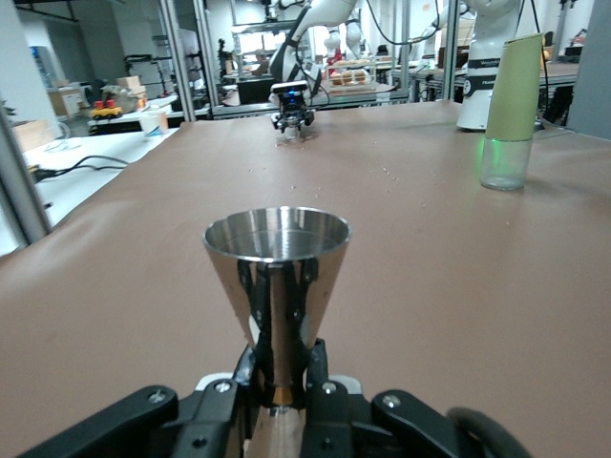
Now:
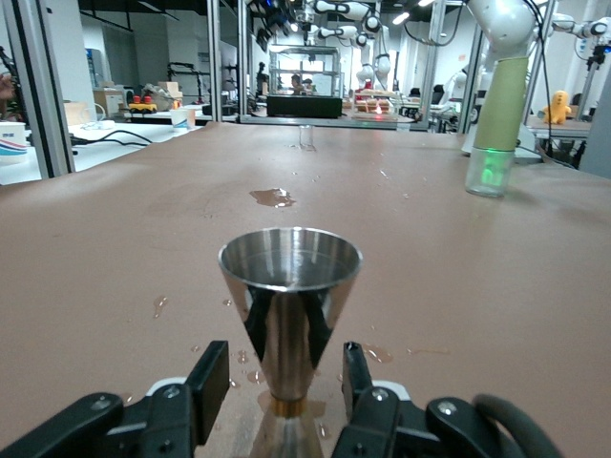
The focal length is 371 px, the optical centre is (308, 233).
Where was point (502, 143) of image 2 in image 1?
[520, 132]
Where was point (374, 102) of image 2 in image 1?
[349, 74]
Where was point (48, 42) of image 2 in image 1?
out of view
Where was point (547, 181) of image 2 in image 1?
[559, 157]
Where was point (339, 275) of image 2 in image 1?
moved
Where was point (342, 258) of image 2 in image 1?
moved
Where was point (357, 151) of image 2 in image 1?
[349, 142]
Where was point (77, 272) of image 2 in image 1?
[90, 399]
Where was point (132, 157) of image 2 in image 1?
[112, 191]
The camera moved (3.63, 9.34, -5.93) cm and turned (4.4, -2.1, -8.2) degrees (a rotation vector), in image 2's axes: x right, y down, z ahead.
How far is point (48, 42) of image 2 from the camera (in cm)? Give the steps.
In image 1: out of view, so can't triangulate
Depth by eye: about 56.8 cm
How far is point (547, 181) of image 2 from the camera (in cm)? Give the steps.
In image 1: (559, 157)
Lens distortion: small
Corrected for the turn = (559, 157) rotated by (-4.4, 2.1, 8.2) degrees = (583, 223)
Shift in y = 223 - 181 = 42 px
Pixels from centre = 223 - 233 = -10 px
Depth = (focal length * move down - pixels from centre * move ahead) / shift = (371 * 9.34 - (-10) * (-5.93)) / 42 = (3465.14 - 59.3) / 42 = 3405.84 / 42 = 81.1 cm
